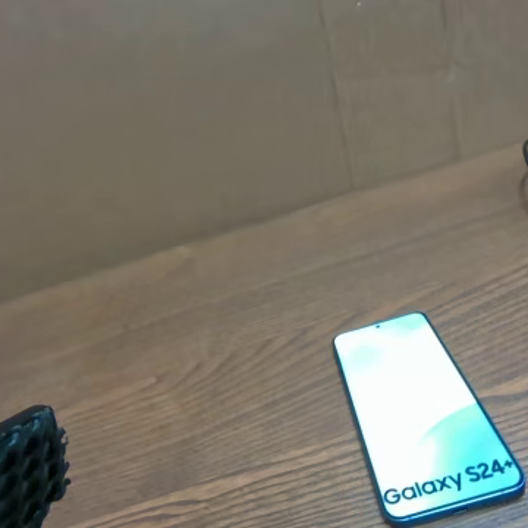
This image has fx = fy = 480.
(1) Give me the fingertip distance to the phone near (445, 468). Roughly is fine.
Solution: roughly 20cm
